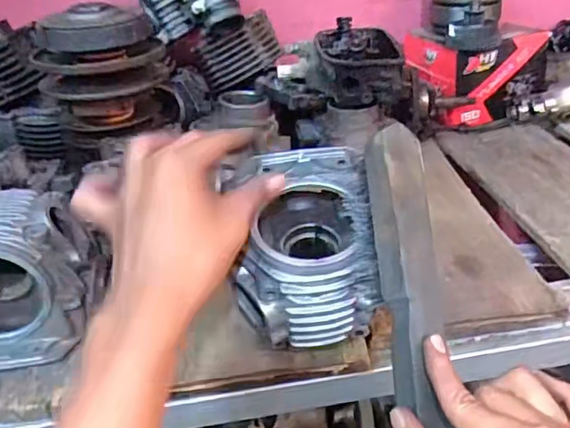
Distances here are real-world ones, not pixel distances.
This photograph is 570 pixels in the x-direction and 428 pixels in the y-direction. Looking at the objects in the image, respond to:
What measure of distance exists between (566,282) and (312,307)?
10.37 inches

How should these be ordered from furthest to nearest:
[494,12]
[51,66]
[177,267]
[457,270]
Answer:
[494,12] → [51,66] → [457,270] → [177,267]

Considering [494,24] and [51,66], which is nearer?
[51,66]

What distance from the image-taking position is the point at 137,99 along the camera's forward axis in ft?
2.243

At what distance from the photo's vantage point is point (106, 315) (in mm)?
321

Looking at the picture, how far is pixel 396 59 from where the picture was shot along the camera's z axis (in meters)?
0.676

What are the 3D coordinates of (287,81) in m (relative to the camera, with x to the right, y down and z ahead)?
(0.003, -0.175, 0.756)

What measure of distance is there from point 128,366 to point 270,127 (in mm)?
434

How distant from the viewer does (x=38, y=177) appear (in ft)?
2.066

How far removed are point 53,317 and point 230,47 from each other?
42.8 cm

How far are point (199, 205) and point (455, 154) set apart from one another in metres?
0.510

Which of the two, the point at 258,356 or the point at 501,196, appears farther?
the point at 501,196

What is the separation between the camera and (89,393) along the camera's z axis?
28.8 cm

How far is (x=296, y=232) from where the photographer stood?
17.24 inches

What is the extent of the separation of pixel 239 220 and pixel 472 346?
23.9cm

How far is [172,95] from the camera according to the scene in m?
0.766

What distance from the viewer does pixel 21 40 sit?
29.24 inches

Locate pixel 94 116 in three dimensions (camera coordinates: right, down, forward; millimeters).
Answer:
(-209, -107, 642)

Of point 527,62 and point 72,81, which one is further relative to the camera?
point 527,62

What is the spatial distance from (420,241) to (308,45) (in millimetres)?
471

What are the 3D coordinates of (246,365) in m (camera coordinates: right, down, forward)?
(-0.030, 0.117, 0.445)

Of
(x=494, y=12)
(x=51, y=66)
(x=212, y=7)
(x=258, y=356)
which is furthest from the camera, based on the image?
(x=494, y=12)

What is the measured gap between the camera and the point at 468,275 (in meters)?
0.512
